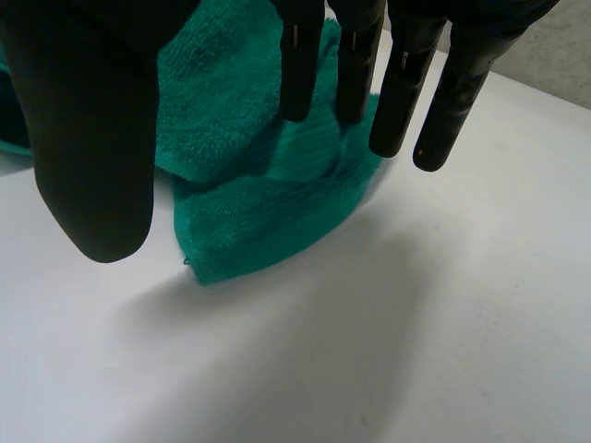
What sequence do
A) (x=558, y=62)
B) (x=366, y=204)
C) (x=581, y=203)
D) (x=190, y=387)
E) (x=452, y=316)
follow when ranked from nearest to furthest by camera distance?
(x=190, y=387), (x=452, y=316), (x=366, y=204), (x=581, y=203), (x=558, y=62)

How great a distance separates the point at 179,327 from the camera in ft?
0.442

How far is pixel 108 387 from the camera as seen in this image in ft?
0.388

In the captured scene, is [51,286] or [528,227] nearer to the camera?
[51,286]

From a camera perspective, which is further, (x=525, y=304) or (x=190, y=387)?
(x=525, y=304)

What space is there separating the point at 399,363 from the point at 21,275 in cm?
15.1

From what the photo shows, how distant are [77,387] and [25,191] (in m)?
0.103

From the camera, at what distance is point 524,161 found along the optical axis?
310 millimetres

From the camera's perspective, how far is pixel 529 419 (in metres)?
0.130

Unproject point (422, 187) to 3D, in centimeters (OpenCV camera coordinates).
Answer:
(8.6, -2.0, 24.0)

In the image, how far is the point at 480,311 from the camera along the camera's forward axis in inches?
6.47

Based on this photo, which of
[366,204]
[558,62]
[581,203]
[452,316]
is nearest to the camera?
[452,316]

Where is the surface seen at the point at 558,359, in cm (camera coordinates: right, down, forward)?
(11.3, 6.0, 15.2)

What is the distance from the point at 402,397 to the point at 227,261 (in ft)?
0.285

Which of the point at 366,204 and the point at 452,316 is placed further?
the point at 366,204

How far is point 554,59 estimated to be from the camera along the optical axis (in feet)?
1.808

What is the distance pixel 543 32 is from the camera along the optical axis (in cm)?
54.9

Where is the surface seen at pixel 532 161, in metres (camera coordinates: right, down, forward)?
(0.209, -0.049, 0.314)

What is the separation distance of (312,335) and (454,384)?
0.056 metres

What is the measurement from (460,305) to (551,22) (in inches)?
23.19

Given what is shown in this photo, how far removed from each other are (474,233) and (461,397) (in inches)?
4.20

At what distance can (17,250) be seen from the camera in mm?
147

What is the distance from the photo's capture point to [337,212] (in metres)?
0.195
